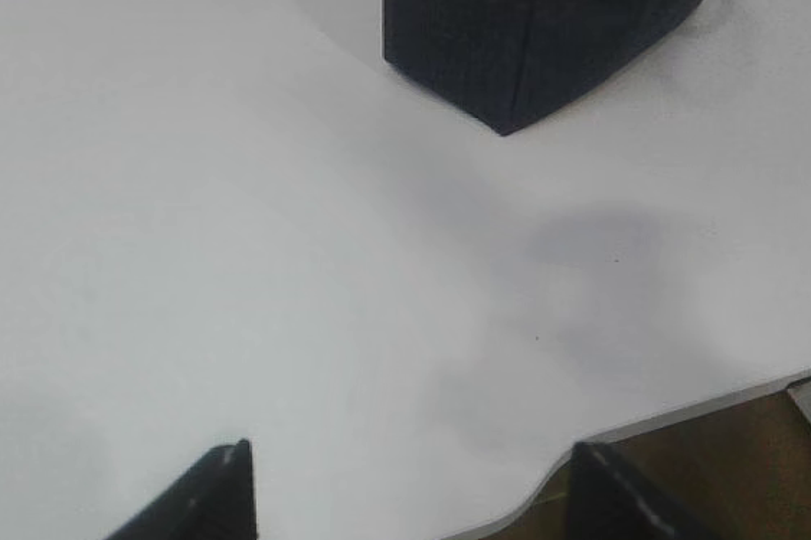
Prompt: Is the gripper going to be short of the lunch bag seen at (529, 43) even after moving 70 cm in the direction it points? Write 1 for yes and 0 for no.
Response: 0

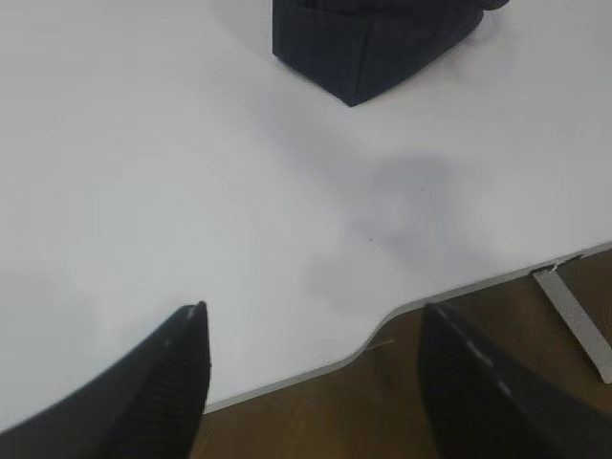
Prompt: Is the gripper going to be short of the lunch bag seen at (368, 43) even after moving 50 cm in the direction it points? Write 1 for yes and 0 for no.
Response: 0

